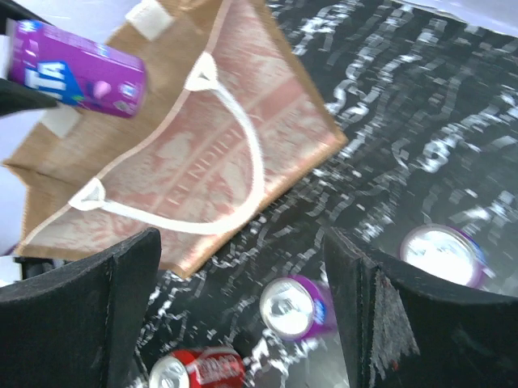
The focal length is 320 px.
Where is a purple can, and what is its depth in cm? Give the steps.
Position in the image: (82, 72)
Opposite edges: (62, 102), (85, 39)
Span in pixels = √((85 − 62)² + (102 − 39)²) = 67 px
True span ≈ 6.0 cm
Distance = focal length × true span ÷ span in pixels = 320 × 6.0 ÷ 67 = 28.7 cm
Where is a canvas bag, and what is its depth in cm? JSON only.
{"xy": [225, 76], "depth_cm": 33.4}
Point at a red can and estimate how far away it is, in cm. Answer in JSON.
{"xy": [211, 367], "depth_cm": 36.7}
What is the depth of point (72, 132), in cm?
37.4
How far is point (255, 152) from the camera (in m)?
0.424
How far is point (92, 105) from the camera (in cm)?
30.1
